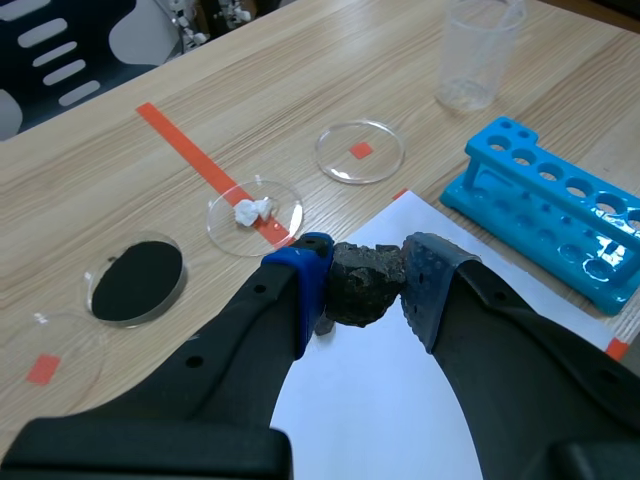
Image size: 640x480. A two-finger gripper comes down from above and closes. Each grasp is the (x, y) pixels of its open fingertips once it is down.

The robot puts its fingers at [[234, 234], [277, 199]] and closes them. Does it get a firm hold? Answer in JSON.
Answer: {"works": true}

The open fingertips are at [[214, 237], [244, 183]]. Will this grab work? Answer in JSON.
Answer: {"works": false, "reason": "slips"}

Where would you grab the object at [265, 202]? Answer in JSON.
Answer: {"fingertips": [[251, 237], [255, 197]]}

